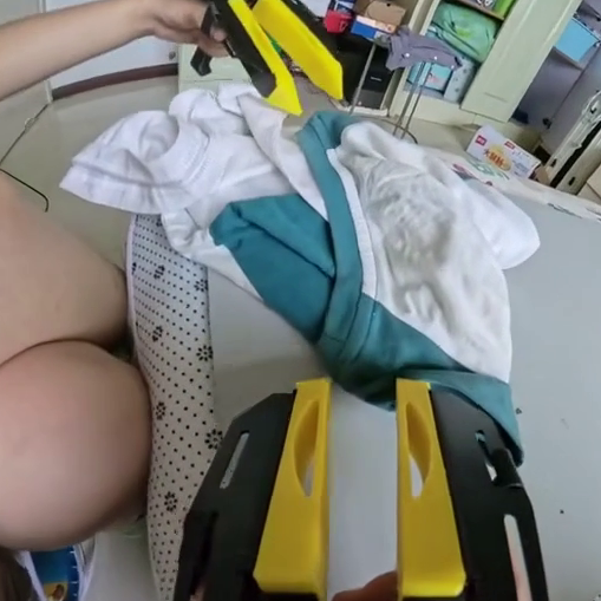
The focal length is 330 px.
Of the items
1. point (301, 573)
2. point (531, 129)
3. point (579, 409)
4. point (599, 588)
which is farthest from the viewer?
point (531, 129)

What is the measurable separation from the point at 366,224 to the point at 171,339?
6.00 inches

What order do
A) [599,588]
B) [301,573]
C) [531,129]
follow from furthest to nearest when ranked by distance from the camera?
1. [531,129]
2. [599,588]
3. [301,573]

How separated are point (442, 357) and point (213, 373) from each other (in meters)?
0.141

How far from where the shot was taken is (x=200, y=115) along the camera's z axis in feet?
0.838

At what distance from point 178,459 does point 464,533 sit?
171 mm

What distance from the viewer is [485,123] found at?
2054mm

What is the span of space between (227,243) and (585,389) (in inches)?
13.34

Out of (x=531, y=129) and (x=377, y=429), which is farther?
(x=531, y=129)

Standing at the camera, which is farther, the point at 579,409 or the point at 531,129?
the point at 531,129

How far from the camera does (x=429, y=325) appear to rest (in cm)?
19.0

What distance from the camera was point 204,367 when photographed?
207mm

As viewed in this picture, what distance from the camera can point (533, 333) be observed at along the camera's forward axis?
0.844 feet

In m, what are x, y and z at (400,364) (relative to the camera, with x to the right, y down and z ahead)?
(0.056, 0.035, 0.179)

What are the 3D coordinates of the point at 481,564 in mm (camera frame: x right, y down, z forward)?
(34, 50, 44)

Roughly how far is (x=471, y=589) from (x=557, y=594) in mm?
211

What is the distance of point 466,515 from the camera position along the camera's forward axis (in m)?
0.055

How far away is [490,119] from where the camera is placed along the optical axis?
6.689 ft

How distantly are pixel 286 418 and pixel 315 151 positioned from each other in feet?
0.754

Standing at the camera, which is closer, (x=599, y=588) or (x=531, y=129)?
(x=599, y=588)

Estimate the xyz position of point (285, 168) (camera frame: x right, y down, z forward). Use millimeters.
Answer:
(-14, -100, 249)

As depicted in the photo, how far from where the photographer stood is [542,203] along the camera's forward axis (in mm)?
493

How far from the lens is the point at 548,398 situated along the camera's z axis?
215mm
